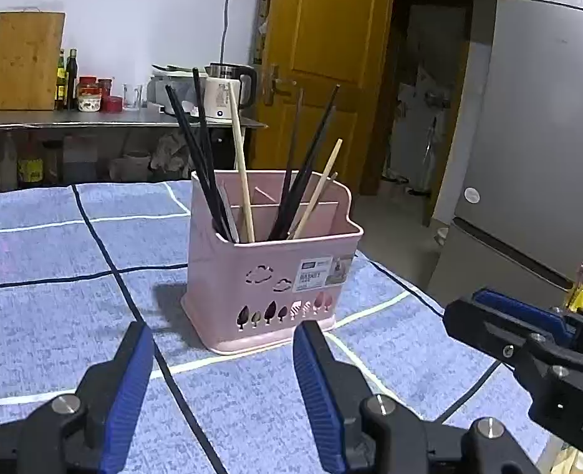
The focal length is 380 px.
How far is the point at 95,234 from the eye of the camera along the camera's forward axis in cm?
45.7

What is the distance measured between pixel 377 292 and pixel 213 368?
0.806ft

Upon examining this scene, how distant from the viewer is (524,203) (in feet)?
3.31

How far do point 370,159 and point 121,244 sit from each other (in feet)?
10.46

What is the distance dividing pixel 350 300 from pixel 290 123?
144.1 centimetres

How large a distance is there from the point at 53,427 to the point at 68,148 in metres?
1.62

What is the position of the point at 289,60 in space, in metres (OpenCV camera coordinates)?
(0.012, -0.787, 1.602)

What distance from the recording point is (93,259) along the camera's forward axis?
1.316ft

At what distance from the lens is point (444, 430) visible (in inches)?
3.07

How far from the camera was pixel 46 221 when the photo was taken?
46.2cm

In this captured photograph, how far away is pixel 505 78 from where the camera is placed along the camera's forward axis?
0.99 meters

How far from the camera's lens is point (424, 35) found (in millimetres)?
3163

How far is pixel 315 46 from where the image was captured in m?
1.66

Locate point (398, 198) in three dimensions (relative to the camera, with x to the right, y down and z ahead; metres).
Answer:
(1.091, -0.385, 3.788)

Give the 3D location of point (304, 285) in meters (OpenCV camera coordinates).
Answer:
(0.012, 0.044, 0.345)

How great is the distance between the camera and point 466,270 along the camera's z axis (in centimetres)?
118.3

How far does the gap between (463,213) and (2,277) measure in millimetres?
1238

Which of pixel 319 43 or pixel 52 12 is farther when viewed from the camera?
pixel 319 43

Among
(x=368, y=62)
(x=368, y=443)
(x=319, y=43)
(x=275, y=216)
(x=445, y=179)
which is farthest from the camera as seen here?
(x=445, y=179)

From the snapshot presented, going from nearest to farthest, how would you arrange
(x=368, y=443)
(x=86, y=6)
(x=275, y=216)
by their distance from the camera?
1. (x=368, y=443)
2. (x=275, y=216)
3. (x=86, y=6)

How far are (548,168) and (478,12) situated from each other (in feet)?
7.40

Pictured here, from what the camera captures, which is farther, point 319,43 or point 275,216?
point 319,43

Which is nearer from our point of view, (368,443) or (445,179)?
(368,443)
